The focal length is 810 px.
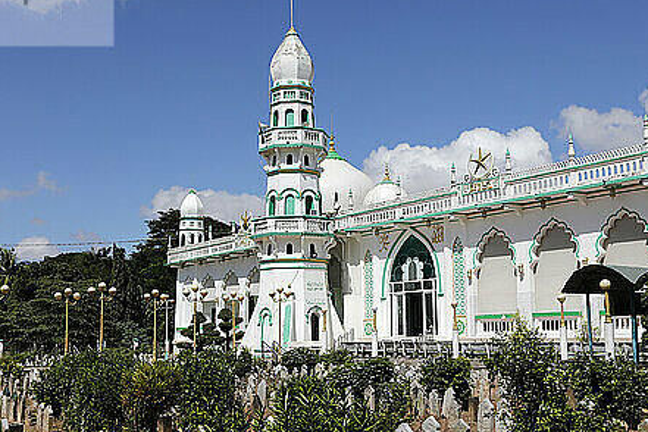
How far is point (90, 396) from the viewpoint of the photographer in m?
14.8

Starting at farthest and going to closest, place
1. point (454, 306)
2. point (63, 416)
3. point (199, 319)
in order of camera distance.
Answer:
1. point (199, 319)
2. point (454, 306)
3. point (63, 416)

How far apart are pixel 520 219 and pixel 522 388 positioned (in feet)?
68.5

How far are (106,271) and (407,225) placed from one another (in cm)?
3314

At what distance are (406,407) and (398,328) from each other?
2046 centimetres

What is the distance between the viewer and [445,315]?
32.2 metres

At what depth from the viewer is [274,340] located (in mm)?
35863

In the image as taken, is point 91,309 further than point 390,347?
Yes

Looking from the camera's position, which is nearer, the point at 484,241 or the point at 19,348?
the point at 484,241

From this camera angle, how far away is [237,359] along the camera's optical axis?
22860 mm

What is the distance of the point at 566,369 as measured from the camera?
35.8 ft

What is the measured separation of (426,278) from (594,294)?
9.06 m

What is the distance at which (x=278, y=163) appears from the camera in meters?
37.0

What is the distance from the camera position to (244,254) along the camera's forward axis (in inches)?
1683

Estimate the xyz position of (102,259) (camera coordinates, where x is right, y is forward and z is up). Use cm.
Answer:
(-1802, 6572, -353)

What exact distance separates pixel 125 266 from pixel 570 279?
148 feet

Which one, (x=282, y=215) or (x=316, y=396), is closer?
(x=316, y=396)

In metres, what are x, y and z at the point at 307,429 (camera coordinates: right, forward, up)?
(-0.13, 6.27, -1.67)

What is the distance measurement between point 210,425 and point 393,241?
28510 millimetres

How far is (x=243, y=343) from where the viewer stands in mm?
37779

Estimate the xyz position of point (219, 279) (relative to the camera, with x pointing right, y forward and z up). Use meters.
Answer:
(-5.98, 46.29, -3.67)

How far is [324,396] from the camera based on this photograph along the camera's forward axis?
6.87m

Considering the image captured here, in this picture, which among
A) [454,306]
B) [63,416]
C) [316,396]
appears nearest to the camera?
[316,396]
